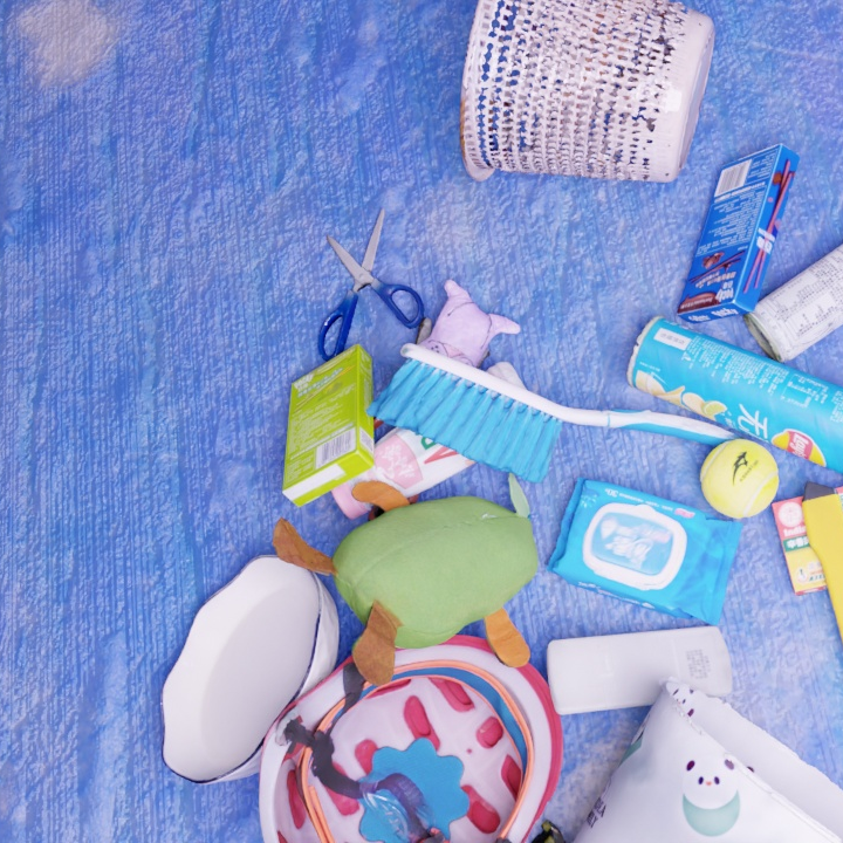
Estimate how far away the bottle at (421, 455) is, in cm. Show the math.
Edges: (337, 506), (524, 386)
Actual size ≈ 20.1 cm
Size in the image = √((524 − 337)² + (506 − 386)²) = 222 px
Focal length ≈ 1070 px
Distance from the camera = focal length × actual size / size in the image = 1070 × 20.1 / 222 = 96.9 cm
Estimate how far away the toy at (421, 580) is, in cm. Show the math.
Edges: (274, 550), (537, 550)
Actual size ≈ 21.3 cm
Size in the image = 537 − 274 = 263 px
Distance from the camera = focal length × actual size / size in the image = 1070 × 21.3 / 263 = 86.7 cm
